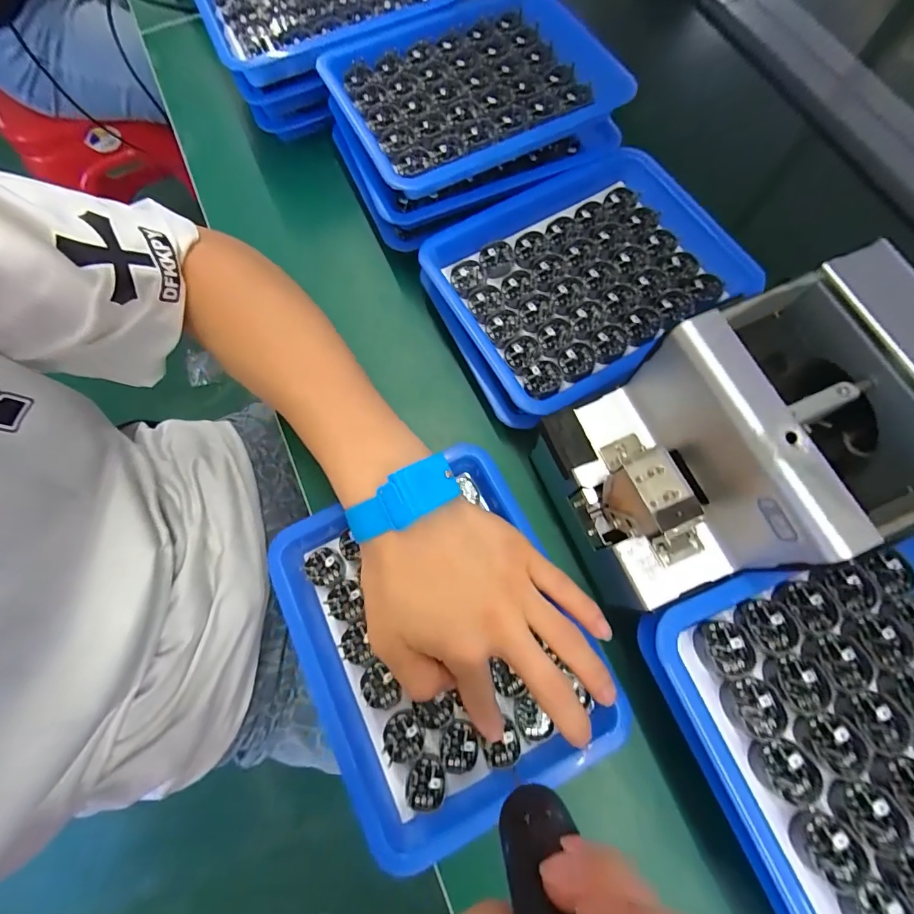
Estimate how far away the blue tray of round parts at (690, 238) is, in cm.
32.5
